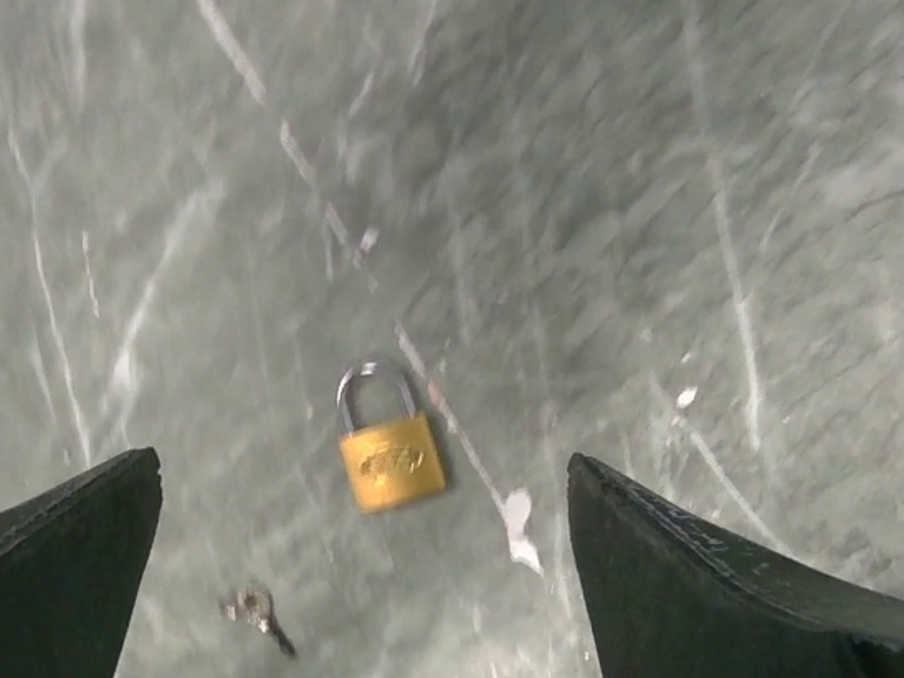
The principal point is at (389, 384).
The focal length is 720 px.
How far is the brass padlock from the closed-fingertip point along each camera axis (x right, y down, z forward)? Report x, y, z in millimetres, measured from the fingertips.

6, 9, 134

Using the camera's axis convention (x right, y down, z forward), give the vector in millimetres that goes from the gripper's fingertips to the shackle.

0, -24, 146

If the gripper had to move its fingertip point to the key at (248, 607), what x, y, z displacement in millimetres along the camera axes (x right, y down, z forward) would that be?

-54, 77, 153

